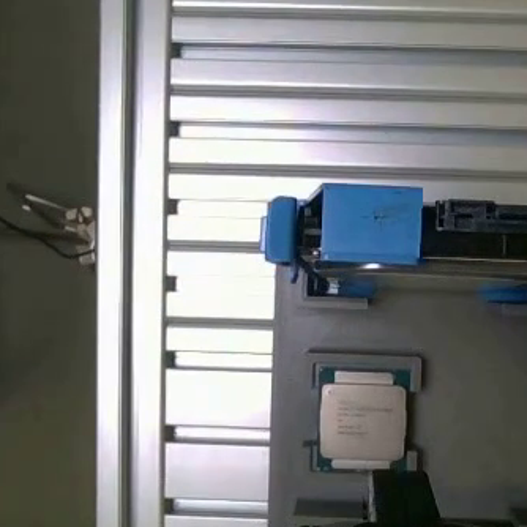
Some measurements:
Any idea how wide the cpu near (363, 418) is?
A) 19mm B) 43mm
B
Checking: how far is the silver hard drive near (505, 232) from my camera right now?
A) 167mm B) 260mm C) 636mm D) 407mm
A
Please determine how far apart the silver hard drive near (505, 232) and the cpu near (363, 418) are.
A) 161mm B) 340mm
A
